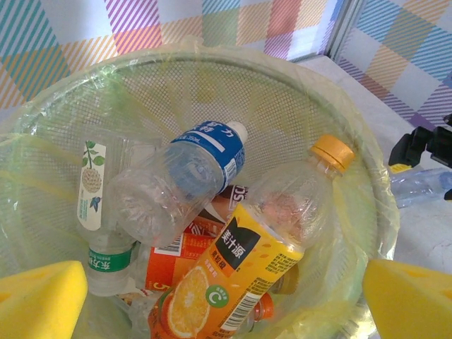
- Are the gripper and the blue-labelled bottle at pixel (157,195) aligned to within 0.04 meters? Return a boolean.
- False
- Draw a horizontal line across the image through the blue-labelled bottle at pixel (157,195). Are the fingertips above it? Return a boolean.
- False
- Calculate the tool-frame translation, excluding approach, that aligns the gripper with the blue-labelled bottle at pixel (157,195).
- Left by 0.047 meters, down by 0.032 meters
